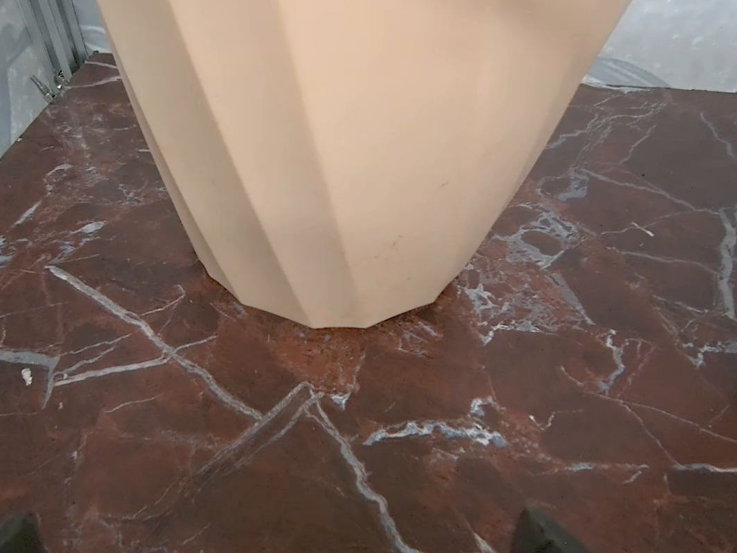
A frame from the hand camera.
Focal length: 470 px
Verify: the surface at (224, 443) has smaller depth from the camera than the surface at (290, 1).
No
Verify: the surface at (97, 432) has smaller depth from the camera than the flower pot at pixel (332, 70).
No
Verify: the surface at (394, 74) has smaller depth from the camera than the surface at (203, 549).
Yes
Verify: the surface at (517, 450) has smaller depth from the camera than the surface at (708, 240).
Yes
